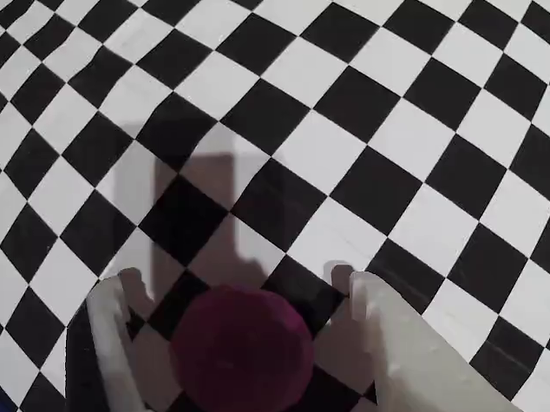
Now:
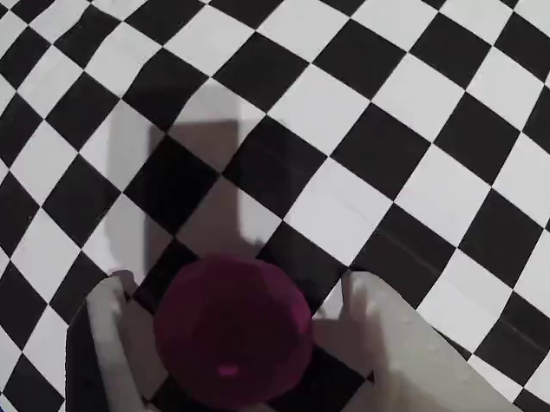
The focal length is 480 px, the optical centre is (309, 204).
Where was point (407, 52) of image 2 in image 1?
[401, 97]
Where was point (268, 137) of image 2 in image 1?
[273, 178]
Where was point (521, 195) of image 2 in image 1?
[507, 228]
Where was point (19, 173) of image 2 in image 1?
[36, 205]
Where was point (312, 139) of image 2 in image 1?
[312, 180]
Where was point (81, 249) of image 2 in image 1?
[98, 277]
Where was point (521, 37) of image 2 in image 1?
[511, 79]
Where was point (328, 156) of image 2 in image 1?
[328, 196]
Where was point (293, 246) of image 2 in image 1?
[296, 278]
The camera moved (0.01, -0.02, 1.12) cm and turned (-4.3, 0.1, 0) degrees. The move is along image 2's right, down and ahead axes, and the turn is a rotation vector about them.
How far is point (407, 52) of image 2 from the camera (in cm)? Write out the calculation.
In image 1: (401, 97)
Lens distortion: too large to triangulate
Depth: about 12.9 cm
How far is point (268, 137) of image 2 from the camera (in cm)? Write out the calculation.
In image 1: (273, 178)
Lens distortion: small
Without the rotation = (273, 178) rotated by (4.3, -0.1, 0) degrees = (272, 142)
Shift in y = 142 - 137 = 5 px, too small to triangulate
Depth: about 12.3 cm
